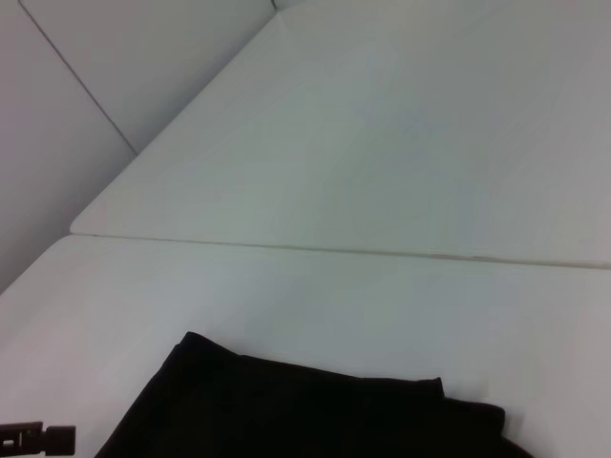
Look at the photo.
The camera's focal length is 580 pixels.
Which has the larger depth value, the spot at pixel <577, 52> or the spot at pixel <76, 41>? The spot at pixel <76, 41>, it's more distant.
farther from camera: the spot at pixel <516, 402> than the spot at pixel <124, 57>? no
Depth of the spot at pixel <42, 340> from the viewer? It's about 0.594 m away.
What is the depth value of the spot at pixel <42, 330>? It's about 0.610 m away.
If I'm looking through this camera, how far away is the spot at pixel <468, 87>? That's 0.576 m.
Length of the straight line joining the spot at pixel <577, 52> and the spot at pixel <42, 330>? My estimate is 0.592 m.
